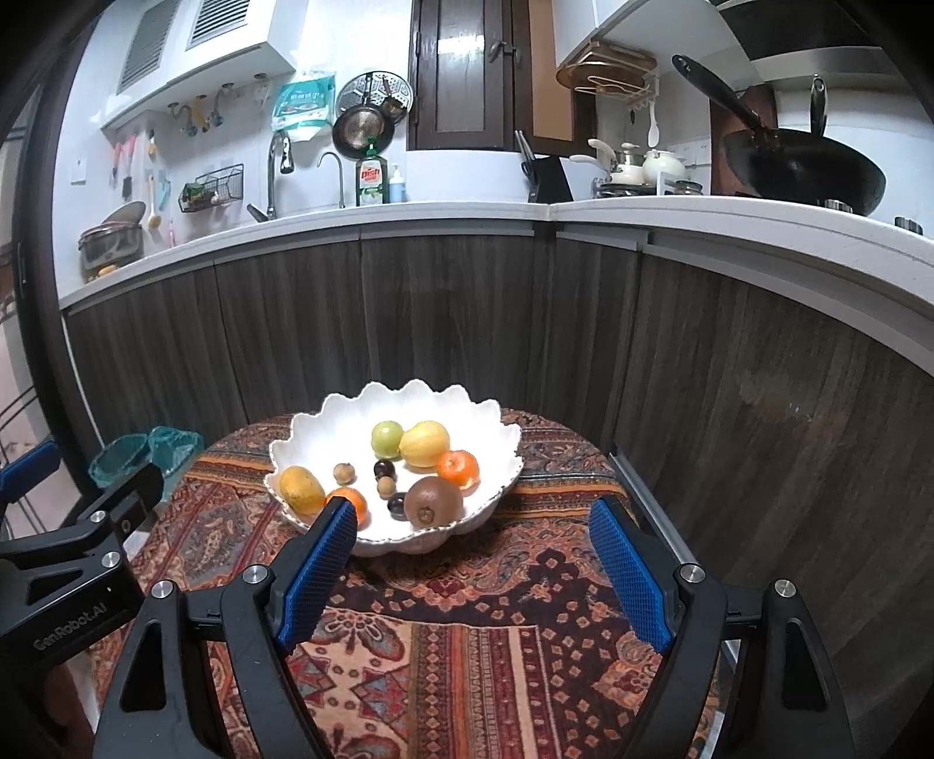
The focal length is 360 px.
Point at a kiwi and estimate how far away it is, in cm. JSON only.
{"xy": [432, 501], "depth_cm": 32.2}
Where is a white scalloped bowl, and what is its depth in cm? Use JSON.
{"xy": [326, 438], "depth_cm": 44.5}
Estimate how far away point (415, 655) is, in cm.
23.0
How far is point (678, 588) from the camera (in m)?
0.067
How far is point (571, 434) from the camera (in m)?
0.514
